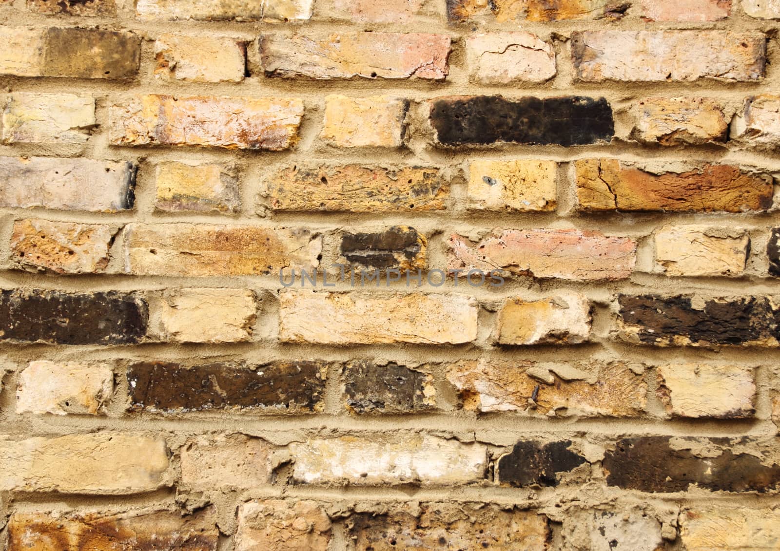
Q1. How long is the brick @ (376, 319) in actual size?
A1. 21.9cm

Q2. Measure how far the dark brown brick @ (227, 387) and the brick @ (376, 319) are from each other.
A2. 18.1cm

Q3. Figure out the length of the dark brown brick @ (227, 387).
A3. 21.4cm

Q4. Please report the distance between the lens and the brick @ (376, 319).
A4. 91.1cm

